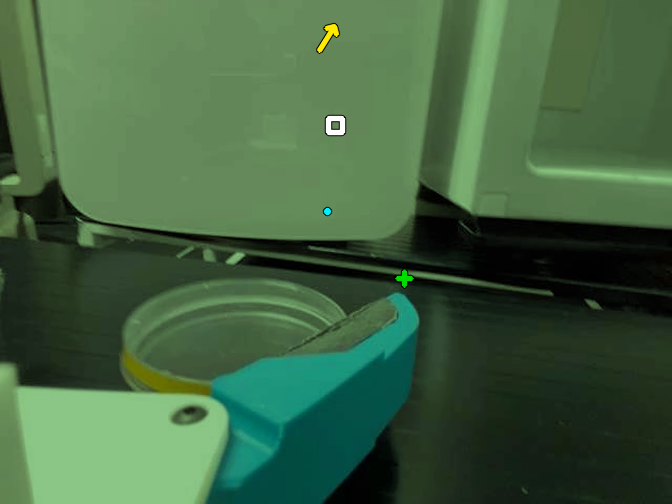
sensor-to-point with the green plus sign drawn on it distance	37.6 cm
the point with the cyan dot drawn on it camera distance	37.4 cm
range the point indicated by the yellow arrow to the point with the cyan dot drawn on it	13.2 cm
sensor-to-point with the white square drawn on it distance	35.0 cm
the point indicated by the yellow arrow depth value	32.7 cm
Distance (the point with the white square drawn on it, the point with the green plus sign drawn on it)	13.0 cm
